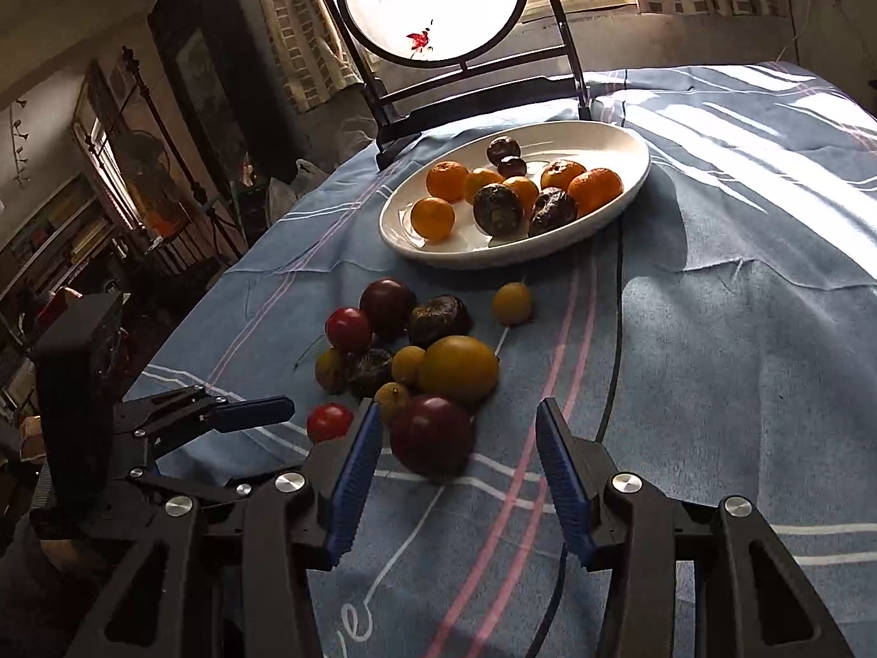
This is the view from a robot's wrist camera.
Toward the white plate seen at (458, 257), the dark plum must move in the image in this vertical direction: up.
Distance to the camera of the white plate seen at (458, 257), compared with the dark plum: farther.
